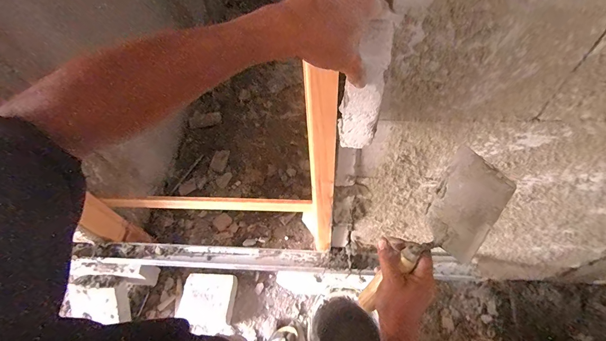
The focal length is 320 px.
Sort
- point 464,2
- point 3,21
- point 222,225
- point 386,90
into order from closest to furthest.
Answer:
point 464,2, point 386,90, point 3,21, point 222,225

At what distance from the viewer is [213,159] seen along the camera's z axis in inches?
65.99

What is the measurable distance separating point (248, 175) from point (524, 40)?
1.395 meters

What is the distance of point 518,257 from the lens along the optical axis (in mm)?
1057

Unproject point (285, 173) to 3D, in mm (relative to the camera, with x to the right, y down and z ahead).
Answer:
(-93, 16, 1701)

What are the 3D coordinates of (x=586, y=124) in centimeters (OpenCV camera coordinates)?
(47.5, -7.8, 53.1)

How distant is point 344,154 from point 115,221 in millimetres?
867

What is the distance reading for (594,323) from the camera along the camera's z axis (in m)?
1.155

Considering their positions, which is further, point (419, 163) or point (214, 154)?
point (214, 154)

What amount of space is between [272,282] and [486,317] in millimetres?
847

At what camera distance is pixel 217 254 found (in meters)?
1.112

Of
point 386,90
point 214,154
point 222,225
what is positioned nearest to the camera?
point 386,90

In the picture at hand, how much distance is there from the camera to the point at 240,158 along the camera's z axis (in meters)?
1.718

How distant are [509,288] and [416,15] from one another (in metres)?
1.234

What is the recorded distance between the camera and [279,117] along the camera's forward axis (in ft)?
6.211

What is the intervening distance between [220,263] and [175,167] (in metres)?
0.749

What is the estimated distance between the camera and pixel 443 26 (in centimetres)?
40.6

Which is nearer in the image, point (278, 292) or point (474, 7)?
point (474, 7)

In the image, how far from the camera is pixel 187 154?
169.2 cm

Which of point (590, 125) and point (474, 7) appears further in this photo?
point (590, 125)

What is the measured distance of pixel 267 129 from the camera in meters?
1.846

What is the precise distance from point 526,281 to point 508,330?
7.74 inches

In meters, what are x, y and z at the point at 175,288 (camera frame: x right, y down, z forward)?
(-0.546, 0.505, 1.351)
